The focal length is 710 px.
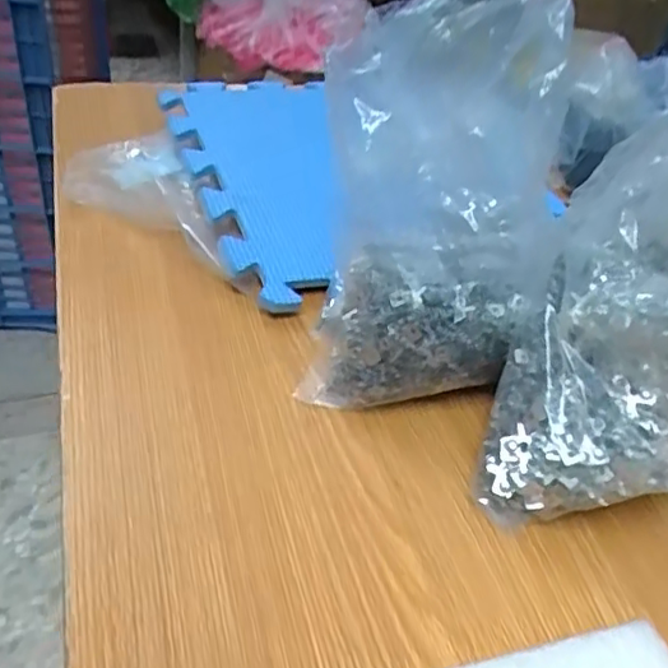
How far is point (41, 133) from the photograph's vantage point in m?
1.428

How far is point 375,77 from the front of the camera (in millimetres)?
367

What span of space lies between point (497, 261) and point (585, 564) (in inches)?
6.10

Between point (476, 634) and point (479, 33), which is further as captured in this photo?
point (479, 33)

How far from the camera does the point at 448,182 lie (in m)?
0.361

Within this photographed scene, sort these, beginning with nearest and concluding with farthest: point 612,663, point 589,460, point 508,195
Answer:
point 612,663 < point 589,460 < point 508,195

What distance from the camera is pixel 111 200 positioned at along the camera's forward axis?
1.757 feet

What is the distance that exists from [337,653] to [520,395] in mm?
149

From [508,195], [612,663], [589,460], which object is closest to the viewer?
[612,663]

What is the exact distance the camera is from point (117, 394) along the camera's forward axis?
0.394 metres

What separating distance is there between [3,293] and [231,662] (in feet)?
5.034

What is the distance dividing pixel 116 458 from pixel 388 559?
0.474 feet

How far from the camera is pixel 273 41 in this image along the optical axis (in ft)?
6.375

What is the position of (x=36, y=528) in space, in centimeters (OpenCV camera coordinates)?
(-49.6, 32.4, 118.8)

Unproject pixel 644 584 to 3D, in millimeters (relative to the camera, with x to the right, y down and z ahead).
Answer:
(149, 120, 342)

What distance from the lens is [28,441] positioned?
1.343m

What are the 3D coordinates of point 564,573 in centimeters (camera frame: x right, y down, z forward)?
(11.0, 11.4, 33.9)

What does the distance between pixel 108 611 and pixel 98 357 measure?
0.162 m

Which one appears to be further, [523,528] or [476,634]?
[523,528]

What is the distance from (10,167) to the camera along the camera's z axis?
1453 millimetres

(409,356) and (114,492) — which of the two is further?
(409,356)

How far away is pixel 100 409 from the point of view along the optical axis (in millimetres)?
382

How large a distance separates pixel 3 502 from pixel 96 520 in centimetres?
105.8
